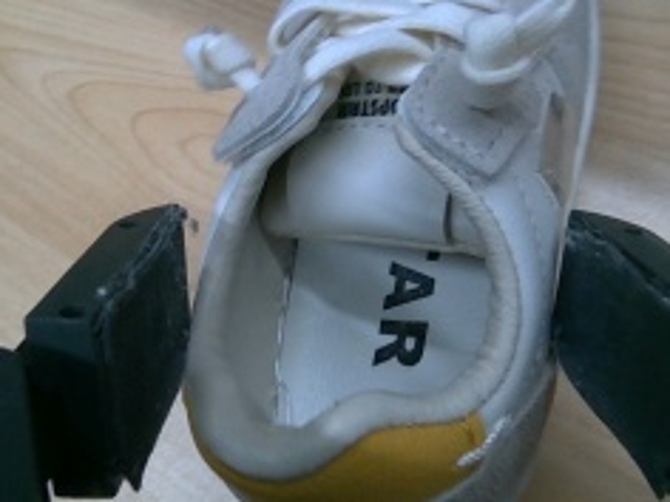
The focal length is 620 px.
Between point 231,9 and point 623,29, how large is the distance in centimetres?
11.6

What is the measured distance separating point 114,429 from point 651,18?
159mm

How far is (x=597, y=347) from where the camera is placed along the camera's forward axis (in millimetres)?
84

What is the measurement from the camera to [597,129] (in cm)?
15.1

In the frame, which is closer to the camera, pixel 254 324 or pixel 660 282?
pixel 660 282

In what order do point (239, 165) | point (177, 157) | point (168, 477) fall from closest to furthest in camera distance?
point (239, 165) < point (168, 477) < point (177, 157)

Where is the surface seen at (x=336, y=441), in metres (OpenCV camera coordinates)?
(0.000, 0.025, 0.082)

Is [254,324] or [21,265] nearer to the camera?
[254,324]

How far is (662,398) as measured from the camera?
73mm

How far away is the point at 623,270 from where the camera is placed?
79 millimetres

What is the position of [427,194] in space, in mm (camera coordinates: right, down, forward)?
(14, -8, 91)

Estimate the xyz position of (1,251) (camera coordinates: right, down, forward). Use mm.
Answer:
(-102, 0, 185)

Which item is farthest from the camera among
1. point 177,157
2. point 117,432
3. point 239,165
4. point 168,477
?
point 177,157

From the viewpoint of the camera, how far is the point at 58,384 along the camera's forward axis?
0.069 meters

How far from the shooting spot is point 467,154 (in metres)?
0.084

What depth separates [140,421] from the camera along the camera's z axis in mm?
77

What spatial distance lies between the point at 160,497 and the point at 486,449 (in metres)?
0.096

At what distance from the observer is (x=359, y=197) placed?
0.306 ft

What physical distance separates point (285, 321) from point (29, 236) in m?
0.119

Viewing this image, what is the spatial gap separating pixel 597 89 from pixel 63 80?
16.5cm

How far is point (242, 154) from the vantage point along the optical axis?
94 mm

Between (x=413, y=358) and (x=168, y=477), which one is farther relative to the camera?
(x=168, y=477)
